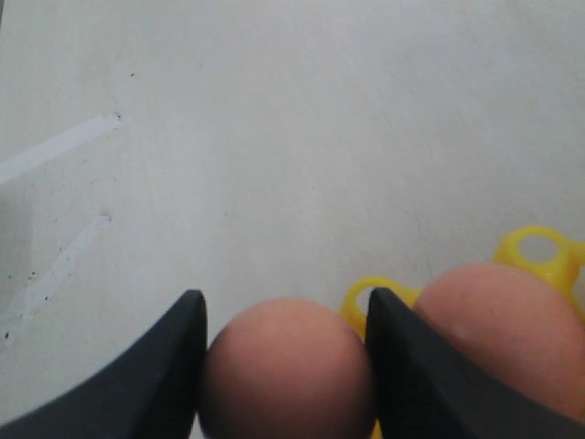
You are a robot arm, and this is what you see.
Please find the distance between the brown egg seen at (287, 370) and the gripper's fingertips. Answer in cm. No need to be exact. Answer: Approx. 3 centimetres.
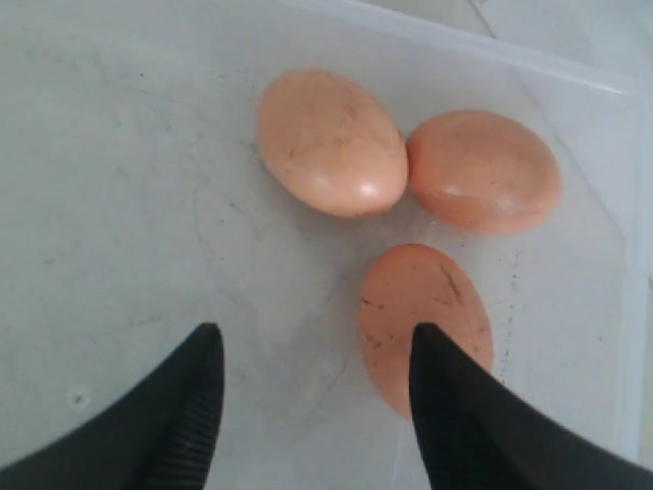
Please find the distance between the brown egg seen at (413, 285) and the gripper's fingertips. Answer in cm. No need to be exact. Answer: Approx. 5 centimetres.
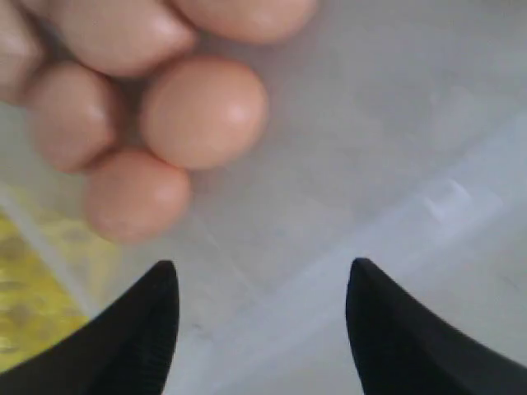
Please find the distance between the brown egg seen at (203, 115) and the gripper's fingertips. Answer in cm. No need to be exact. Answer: Approx. 8 centimetres.
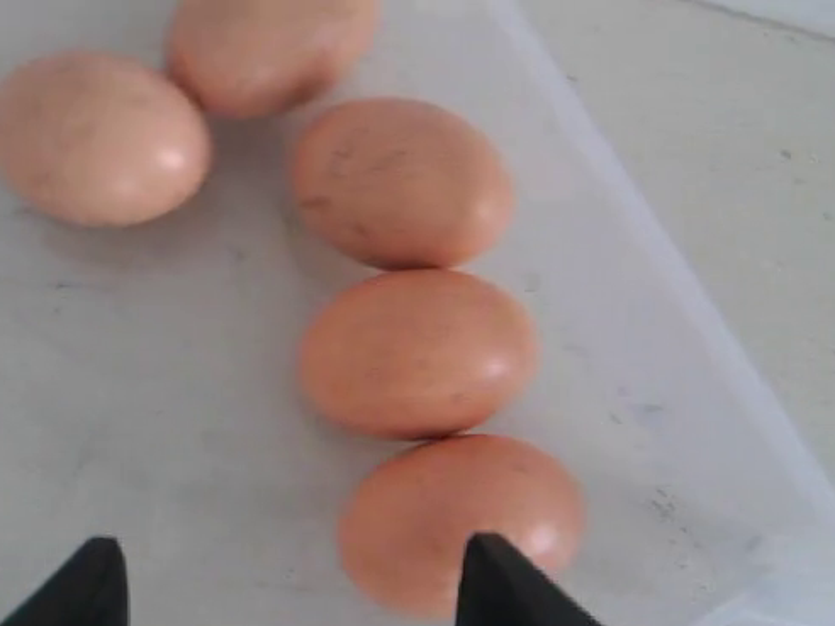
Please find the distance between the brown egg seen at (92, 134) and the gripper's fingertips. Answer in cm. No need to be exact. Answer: Approx. 13 centimetres.
